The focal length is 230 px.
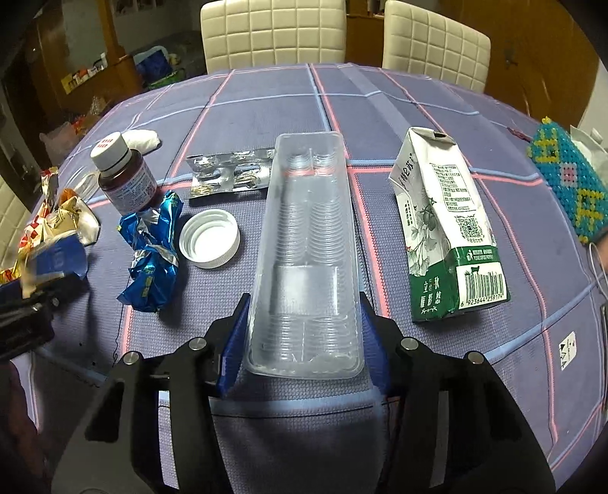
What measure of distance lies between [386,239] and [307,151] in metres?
0.099

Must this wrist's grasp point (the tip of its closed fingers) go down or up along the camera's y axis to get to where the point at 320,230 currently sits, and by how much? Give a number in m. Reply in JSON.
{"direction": "up", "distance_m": 0.045}

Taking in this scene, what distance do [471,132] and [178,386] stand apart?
0.394 m

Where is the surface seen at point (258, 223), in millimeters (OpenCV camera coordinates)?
(-30, -14, 157)

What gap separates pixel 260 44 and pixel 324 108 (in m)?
0.454

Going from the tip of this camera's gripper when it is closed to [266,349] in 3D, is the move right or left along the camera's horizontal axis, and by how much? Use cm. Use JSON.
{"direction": "left", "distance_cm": 2.0}

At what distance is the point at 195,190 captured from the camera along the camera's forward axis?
169mm

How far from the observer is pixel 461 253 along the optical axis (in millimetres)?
84

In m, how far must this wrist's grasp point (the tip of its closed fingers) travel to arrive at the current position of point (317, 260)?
0.028

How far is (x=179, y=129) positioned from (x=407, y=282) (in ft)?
0.976

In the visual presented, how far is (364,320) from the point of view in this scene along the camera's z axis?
0.095 m

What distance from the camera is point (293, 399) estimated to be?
0.323 ft

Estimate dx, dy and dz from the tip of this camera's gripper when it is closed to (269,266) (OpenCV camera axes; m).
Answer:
(-0.021, -0.023, 0.006)

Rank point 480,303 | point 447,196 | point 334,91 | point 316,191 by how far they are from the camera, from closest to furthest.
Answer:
point 480,303 → point 447,196 → point 316,191 → point 334,91

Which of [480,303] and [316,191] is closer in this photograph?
[480,303]

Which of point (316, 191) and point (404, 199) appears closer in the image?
point (404, 199)

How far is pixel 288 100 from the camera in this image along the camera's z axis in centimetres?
26.4

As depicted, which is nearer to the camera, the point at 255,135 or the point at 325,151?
the point at 325,151

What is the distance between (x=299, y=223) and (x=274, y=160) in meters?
0.060

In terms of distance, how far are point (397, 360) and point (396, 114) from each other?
0.288 metres

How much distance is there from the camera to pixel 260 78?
0.329 meters

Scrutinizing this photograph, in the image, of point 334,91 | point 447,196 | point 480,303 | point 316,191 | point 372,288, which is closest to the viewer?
point 480,303

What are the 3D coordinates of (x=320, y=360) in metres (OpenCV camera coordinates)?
(0.008, 0.057, 0.104)

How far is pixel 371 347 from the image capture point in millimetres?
81

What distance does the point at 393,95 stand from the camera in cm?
28.8

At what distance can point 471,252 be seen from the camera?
0.084 m

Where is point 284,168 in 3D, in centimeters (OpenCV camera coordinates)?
(-1.5, -5.9, 17.8)
